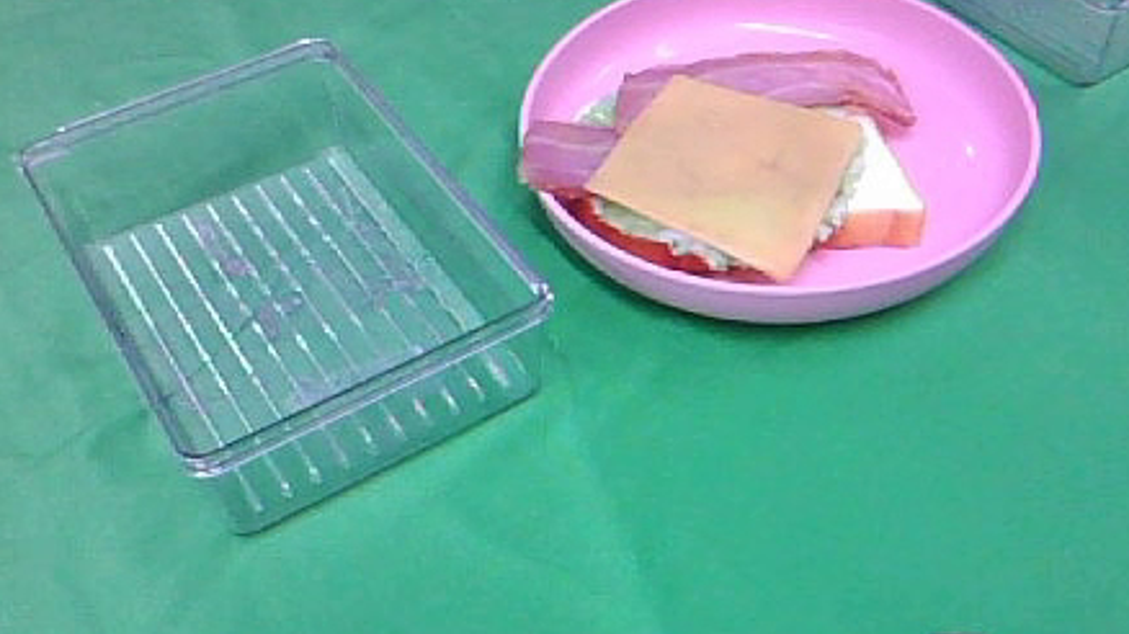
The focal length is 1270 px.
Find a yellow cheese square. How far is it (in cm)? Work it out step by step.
Pixel: (741, 171)
Edges: (636, 116), (828, 206)
Size in pixels = sqrt((828 - 636)^2 + (206 - 116)^2) = 212 px
Physical size ≈ 8.4 cm
Distance from the camera = focal length * physical size / size in pixels = 1270 * 8.4 / 212 = 50.3 cm
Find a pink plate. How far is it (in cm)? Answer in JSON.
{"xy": [967, 153], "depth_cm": 53.8}
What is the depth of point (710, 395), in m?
0.47
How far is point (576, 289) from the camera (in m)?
0.50
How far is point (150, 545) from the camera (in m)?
0.43
